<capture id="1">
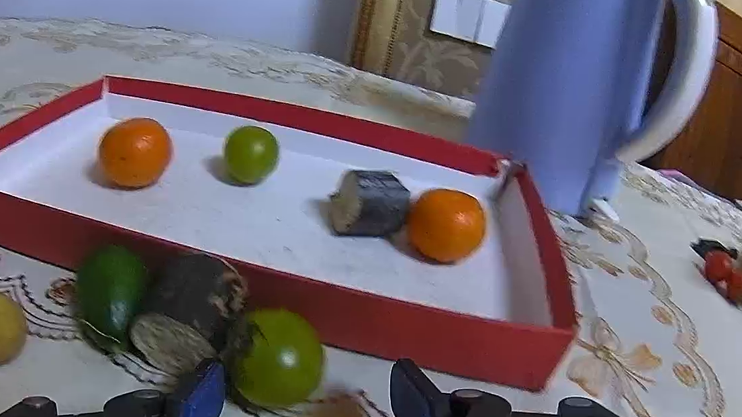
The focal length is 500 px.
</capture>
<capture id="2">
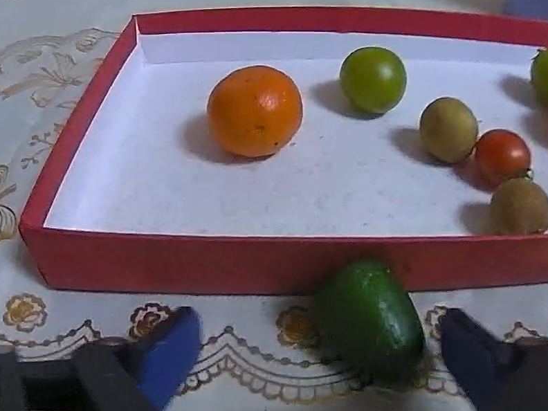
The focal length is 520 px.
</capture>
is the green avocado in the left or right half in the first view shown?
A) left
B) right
A
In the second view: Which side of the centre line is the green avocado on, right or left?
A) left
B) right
B
